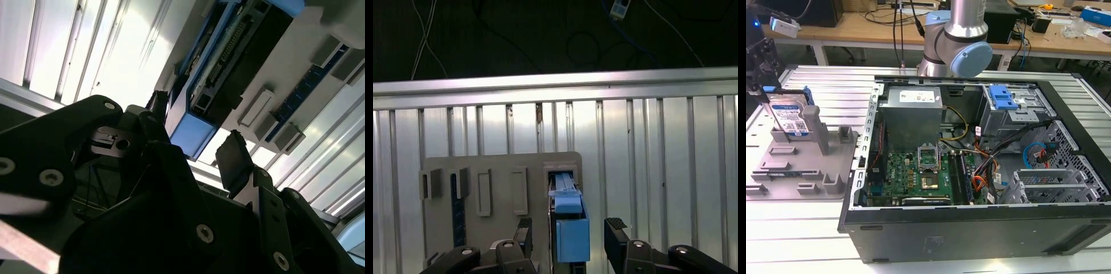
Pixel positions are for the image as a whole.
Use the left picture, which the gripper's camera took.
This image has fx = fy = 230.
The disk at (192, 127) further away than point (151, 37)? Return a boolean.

false

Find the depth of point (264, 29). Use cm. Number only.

11.2

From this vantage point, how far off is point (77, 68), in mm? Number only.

276

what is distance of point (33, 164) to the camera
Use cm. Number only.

6.1

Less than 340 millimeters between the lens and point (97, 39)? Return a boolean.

true

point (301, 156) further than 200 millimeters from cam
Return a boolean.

true

